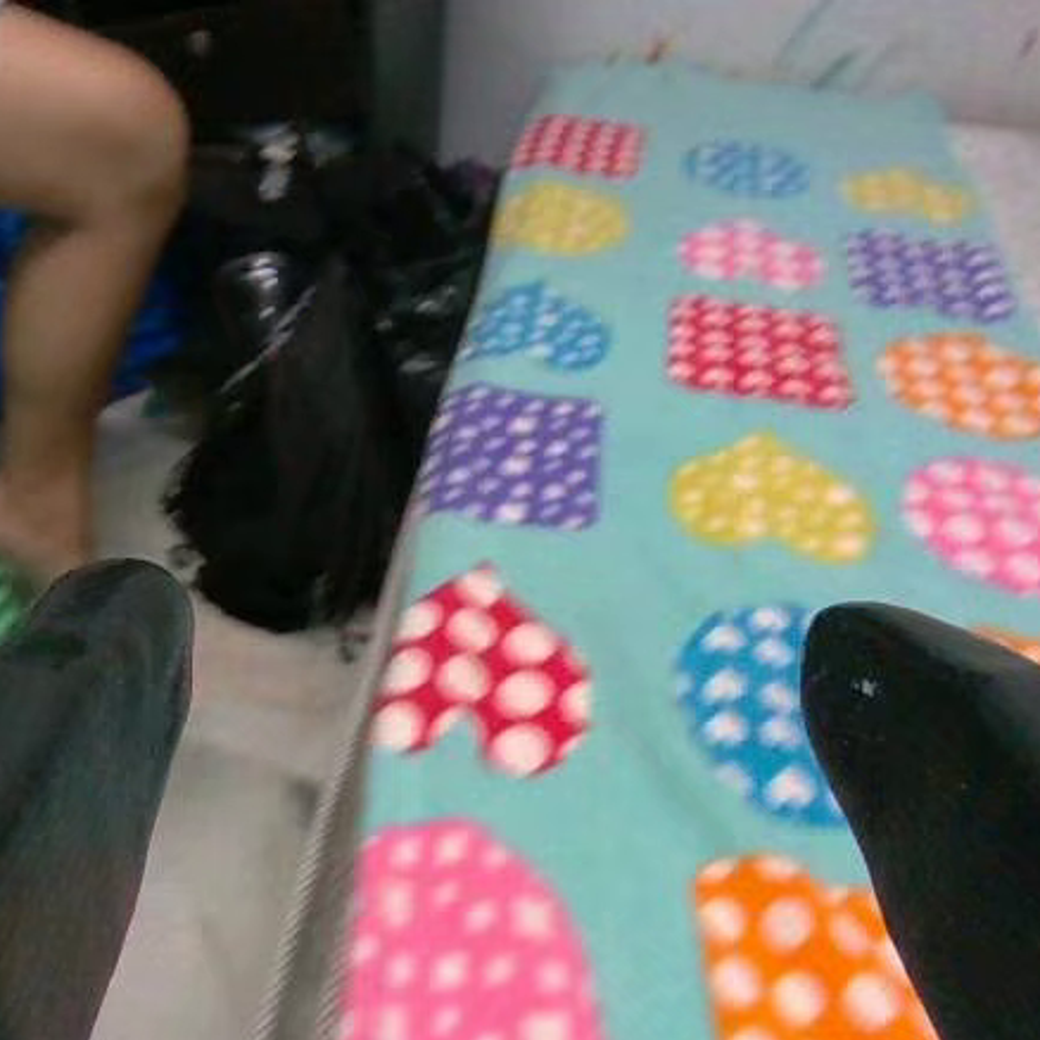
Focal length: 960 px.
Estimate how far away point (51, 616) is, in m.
0.083
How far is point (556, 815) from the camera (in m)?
0.441
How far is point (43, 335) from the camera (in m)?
0.831
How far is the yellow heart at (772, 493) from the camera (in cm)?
60.3
